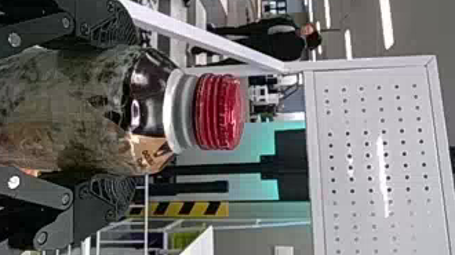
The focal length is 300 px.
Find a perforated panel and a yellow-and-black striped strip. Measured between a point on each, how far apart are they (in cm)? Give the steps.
Perforated panel: pixel (379, 215), depth ≈ 40.0 cm
Yellow-and-black striped strip: pixel (188, 210), depth ≈ 201.5 cm
Difference in the image plane ≈ 77.9 cm
Depth difference = 201.5 - 40.0 = 161.5 cm
Straight-line distance = √(difference in the image plane² + depth difference²) = √(77.9² + 161.5²) = 179.3 cm
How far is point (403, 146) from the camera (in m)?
0.410
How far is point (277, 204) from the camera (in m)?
2.036
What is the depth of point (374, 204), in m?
0.403
